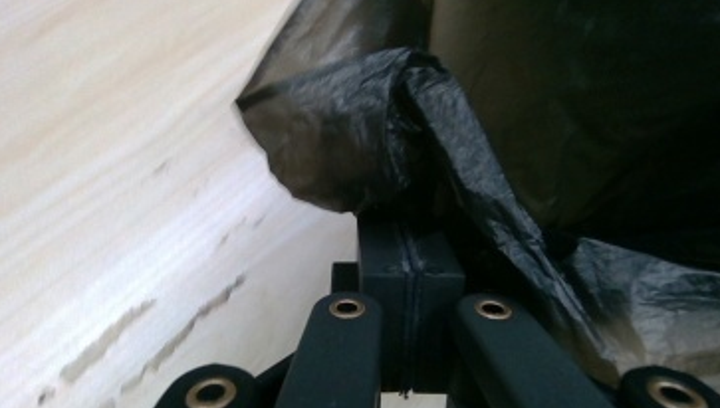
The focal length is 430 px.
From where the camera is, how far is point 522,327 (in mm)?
67

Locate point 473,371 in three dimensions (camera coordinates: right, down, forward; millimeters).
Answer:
(17, 25, 65)

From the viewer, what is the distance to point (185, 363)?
0.192 m

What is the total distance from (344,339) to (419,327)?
0.022 meters

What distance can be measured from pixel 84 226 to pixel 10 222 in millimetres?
37

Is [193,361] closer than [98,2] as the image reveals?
Yes

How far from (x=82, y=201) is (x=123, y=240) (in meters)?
0.036

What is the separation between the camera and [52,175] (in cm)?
23.4

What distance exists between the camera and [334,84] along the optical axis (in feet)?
0.300

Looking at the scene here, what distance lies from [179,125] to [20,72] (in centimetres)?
11.2

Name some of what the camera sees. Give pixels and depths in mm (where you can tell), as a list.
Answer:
- table (84, 171): 236 mm
- bin bag (371, 141): 90 mm
- bin wall (488, 62)

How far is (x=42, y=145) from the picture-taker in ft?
0.796

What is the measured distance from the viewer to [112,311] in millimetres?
201

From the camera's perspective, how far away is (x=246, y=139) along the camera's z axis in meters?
0.254

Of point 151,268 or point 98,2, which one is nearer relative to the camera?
point 151,268

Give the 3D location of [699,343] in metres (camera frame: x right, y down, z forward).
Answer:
(0.067, 0.028, 0.085)

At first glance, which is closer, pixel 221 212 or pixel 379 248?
pixel 379 248

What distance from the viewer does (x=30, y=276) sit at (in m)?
0.206
